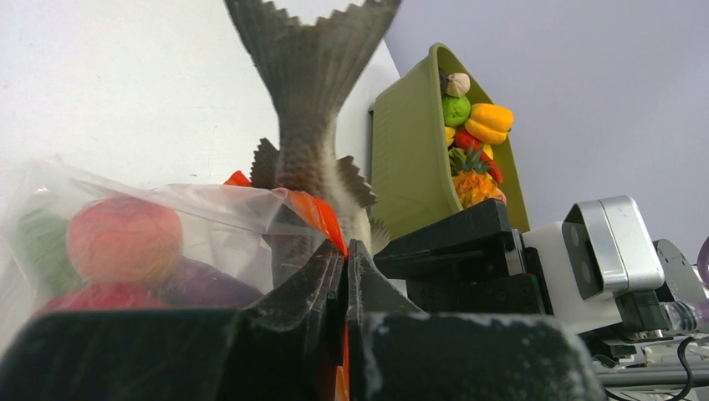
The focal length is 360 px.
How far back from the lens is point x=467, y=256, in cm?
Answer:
about 22.1 cm
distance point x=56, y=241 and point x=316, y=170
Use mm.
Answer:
about 252 mm
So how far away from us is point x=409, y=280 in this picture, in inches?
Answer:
about 10.2 in
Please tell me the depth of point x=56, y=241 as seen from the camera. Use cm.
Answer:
about 27.7 cm
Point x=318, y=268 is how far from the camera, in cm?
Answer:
about 10.7 cm
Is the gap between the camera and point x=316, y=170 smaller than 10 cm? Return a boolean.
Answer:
false
